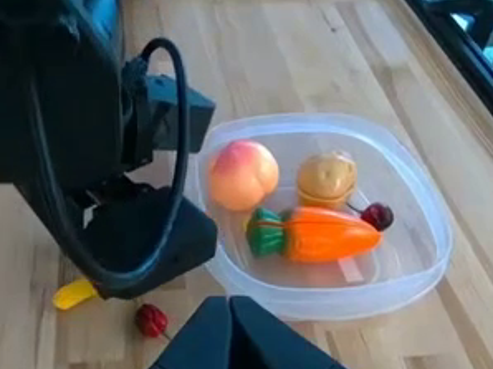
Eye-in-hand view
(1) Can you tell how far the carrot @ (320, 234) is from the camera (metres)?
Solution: 0.363 metres
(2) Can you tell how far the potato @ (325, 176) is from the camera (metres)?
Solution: 0.389 metres
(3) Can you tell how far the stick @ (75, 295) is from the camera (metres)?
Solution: 0.349 metres
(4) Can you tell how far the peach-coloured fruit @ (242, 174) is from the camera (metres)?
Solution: 0.396 metres
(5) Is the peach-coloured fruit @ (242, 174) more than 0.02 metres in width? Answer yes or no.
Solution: Yes
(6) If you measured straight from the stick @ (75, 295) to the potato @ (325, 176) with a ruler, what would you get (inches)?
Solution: 7.7 inches
